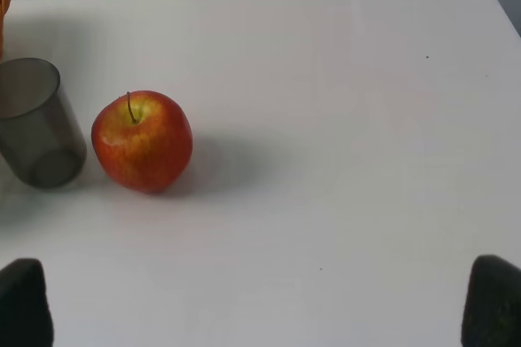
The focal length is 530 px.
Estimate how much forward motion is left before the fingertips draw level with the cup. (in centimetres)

31.3 centimetres.

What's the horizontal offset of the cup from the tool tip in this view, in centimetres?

17.7 centimetres left.

